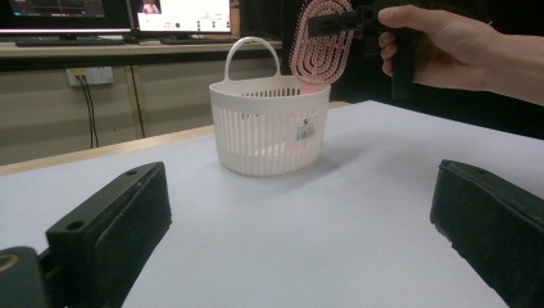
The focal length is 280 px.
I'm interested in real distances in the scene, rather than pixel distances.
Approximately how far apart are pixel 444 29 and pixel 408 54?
49 millimetres

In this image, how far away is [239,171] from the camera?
1.130 ft

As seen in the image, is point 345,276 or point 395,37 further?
point 395,37

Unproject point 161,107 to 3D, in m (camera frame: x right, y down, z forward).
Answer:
(-0.594, -0.253, 1.495)

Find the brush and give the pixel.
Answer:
[321, 53]

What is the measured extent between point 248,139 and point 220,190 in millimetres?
66

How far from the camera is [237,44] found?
35.5cm

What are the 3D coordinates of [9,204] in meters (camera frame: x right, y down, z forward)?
(-0.265, 0.051, 0.279)

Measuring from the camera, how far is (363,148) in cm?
43.3

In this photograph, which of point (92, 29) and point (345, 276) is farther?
point (92, 29)

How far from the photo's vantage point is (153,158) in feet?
1.246

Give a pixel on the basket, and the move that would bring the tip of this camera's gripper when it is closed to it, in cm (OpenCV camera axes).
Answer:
[269,135], offset (-1.2, -2.9, 20.1)

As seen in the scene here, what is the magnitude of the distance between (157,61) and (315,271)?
44.54 inches

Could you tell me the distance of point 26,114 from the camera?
1.138m

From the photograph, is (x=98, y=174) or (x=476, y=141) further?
(x=476, y=141)

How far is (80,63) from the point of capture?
37.31 inches

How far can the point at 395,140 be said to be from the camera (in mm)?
465

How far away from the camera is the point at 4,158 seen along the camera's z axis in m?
1.144

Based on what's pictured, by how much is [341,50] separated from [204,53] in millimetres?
1121
